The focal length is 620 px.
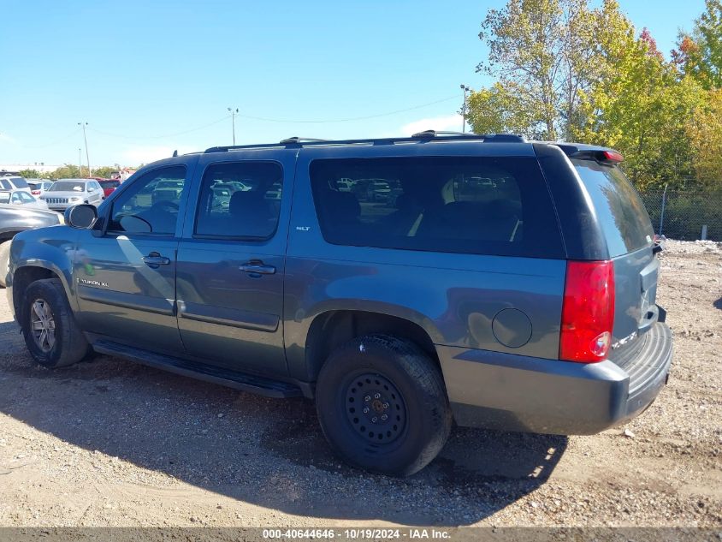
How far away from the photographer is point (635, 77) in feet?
83.2

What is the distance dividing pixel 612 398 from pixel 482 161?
55.9 inches

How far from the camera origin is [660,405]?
4740 mm

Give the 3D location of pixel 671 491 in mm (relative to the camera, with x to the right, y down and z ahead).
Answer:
(1763, 1251, 3490)

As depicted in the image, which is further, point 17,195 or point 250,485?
point 17,195

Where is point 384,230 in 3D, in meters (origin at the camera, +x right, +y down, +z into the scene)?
(0.14, -0.24, 3.68)

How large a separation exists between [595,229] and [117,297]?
367cm

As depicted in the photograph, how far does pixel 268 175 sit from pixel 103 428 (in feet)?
7.11

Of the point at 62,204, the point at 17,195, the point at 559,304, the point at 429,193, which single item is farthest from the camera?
the point at 62,204

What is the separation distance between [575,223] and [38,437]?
149 inches

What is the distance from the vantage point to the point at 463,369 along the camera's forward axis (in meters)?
3.33

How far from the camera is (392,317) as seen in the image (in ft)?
12.2

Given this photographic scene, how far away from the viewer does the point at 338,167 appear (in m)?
3.98

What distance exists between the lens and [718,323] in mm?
7230

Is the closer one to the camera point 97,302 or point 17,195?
point 97,302

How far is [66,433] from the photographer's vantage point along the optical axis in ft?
14.2

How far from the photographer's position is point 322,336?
3998mm

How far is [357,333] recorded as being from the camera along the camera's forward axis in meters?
4.00

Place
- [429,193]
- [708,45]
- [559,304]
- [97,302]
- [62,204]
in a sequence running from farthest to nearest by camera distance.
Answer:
[708,45], [62,204], [97,302], [429,193], [559,304]

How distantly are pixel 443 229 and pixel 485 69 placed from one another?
2297cm

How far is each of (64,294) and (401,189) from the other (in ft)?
11.3

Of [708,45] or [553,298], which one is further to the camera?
[708,45]

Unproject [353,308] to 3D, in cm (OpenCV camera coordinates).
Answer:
(-4, 22, 365)
